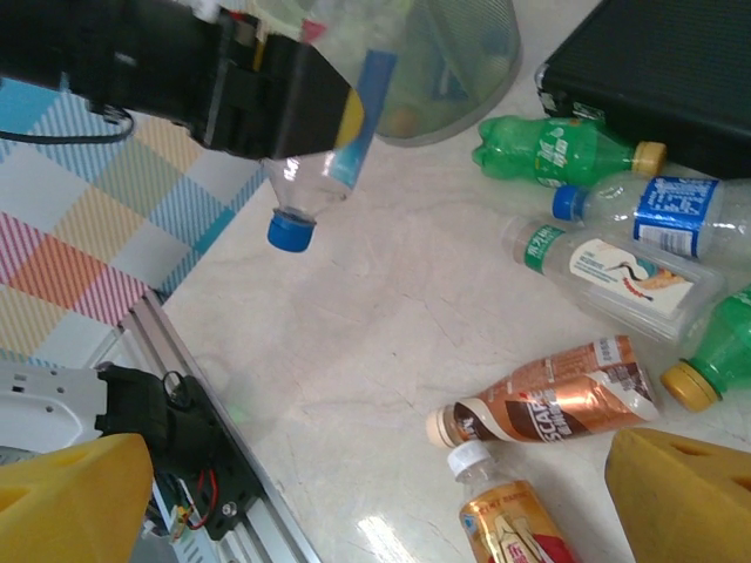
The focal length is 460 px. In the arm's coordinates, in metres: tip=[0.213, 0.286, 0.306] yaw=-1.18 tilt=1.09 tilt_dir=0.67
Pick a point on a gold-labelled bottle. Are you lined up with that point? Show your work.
Gold-labelled bottle: pixel (505, 522)
Where the gripper would land if lowered straight down: (577, 535)
Offset right in the image ~ -0.034 m
Offset up in the image ~ 0.005 m
Image right, in the arm's axes = (cos(yaw), sin(yaw)) = (cos(-1.18), sin(-1.18)) = (0.381, -0.925)
Image up, in the arm's axes = (-sin(yaw), cos(yaw)) = (0.925, 0.381)
Move = offset right * image right + offset up * image up = -0.034 * (0.381, -0.925) + 0.005 * (0.925, 0.381) = (-0.008, 0.033) m
New position = tip + move = (0.213, 0.286) + (-0.008, 0.033) = (0.205, 0.319) m
Length of the move = sqrt((-0.008)**2 + 0.033**2) = 0.034 m
Lined up (within 0.02 m)? 0.034 >= 0.02, so no
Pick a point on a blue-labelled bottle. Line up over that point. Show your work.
Blue-labelled bottle: pixel (681, 217)
Where the gripper would land if lowered straight down: (577, 535)
Offset right in the image ~ 0.119 m
Offset up in the image ~ 0.187 m
Image right, in the arm's axes = (cos(yaw), sin(yaw)) = (cos(-1.18), sin(-1.18)) = (0.381, -0.925)
Image up, in the arm's axes = (-sin(yaw), cos(yaw)) = (0.925, 0.381)
Move = offset right * image right + offset up * image up = 0.119 * (0.381, -0.925) + 0.187 * (0.925, 0.381) = (0.218, -0.039) m
New position = tip + move = (0.213, 0.286) + (0.218, -0.039) = (0.431, 0.247) m
Length of the move = sqrt(0.218**2 + (-0.039)**2) = 0.221 m
Lined up before the move (within 0.02 m)? 0.221 >= 0.02, so no
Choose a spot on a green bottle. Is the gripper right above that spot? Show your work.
Green bottle: pixel (552, 150)
Where the gripper would land if lowered straight down: (577, 535)
Offset right in the image ~ 0.053 m (measured parallel to the ground, though from here the point appears left of the landing spot)
Offset up in the image ~ 0.284 m
Image right, in the arm's axes = (cos(yaw), sin(yaw)) = (cos(-1.18), sin(-1.18)) = (0.381, -0.925)
Image up, in the arm's axes = (-sin(yaw), cos(yaw)) = (0.925, 0.381)
Move = offset right * image right + offset up * image up = 0.053 * (0.381, -0.925) + 0.284 * (0.925, 0.381) = (0.283, 0.059) m
New position = tip + move = (0.213, 0.286) + (0.283, 0.059) = (0.496, 0.345) m
Length of the move = sqrt(0.283**2 + 0.059**2) = 0.289 m
Lined up (within 0.02 m)? 0.289 >= 0.02, so no
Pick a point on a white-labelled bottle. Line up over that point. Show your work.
White-labelled bottle: pixel (610, 264)
Where the gripper would land if lowered straight down: (577, 535)
Offset right in the image ~ 0.068 m
Offset up in the image ~ 0.161 m
Image right, in the arm's axes = (cos(yaw), sin(yaw)) = (cos(-1.18), sin(-1.18)) = (0.381, -0.925)
Image up, in the arm's axes = (-sin(yaw), cos(yaw)) = (0.925, 0.381)
Move = offset right * image right + offset up * image up = 0.068 * (0.381, -0.925) + 0.161 * (0.925, 0.381) = (0.175, -0.002) m
New position = tip + move = (0.213, 0.286) + (0.175, -0.002) = (0.388, 0.284) m
Length of the move = sqrt(0.175**2 + (-0.002)**2) = 0.175 m
Lined up before the move (within 0.02 m)? 0.175 >= 0.02, so no
